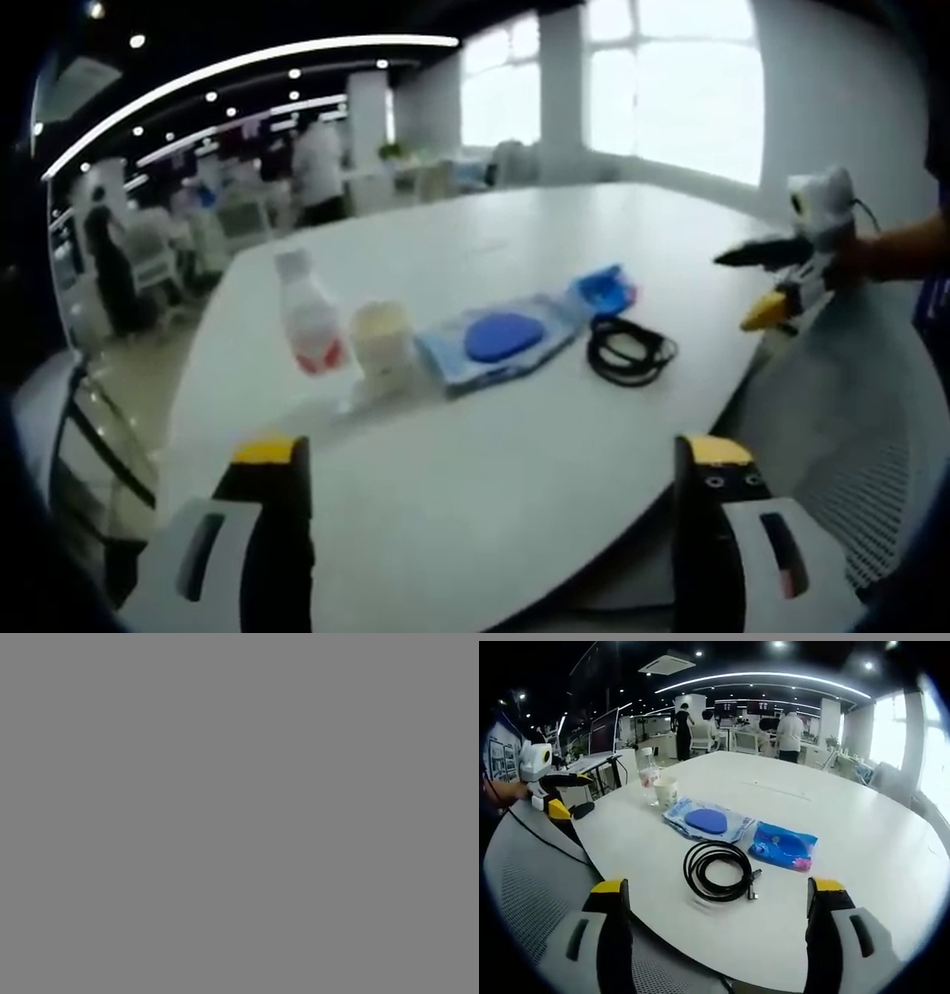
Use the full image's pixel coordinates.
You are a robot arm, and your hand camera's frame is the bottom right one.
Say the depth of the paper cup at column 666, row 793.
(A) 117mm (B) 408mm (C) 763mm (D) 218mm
B
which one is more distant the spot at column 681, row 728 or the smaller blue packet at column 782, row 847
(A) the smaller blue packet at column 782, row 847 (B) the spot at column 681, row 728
B
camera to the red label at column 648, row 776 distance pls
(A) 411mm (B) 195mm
A
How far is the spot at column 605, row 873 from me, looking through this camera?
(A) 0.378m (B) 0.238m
B
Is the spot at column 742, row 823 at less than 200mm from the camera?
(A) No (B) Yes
A
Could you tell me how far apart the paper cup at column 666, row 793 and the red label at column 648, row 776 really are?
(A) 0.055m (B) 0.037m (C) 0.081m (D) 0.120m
C
